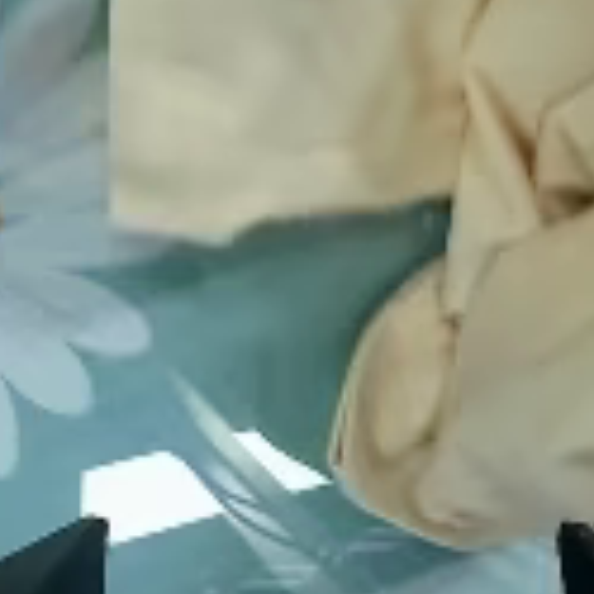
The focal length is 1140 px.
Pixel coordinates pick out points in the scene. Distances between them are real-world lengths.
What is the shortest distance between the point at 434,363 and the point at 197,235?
3.32 inches

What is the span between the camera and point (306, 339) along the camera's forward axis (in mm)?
286

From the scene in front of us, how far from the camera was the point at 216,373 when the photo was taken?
0.896ft

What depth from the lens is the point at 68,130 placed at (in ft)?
0.779

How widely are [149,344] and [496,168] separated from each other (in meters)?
0.105

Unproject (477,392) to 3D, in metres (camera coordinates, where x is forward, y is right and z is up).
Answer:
(0.314, 0.050, -0.026)

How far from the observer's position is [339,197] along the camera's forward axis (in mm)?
278

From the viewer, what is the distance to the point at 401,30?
0.282 m

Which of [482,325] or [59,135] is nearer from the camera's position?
[59,135]

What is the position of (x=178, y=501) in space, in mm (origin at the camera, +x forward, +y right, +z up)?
(277, -29, -50)

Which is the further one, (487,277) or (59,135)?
(487,277)

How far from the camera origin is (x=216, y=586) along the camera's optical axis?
0.292 metres

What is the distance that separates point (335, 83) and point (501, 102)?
0.172 feet

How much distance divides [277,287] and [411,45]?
2.68 inches

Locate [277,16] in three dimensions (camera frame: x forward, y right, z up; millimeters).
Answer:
(262, -4, 63)

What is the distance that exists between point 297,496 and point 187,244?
0.080 meters

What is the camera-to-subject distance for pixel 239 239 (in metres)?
0.267

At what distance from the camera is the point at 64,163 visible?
0.782ft

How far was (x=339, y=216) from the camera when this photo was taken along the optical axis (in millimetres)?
282

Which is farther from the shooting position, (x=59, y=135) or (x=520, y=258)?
(x=520, y=258)
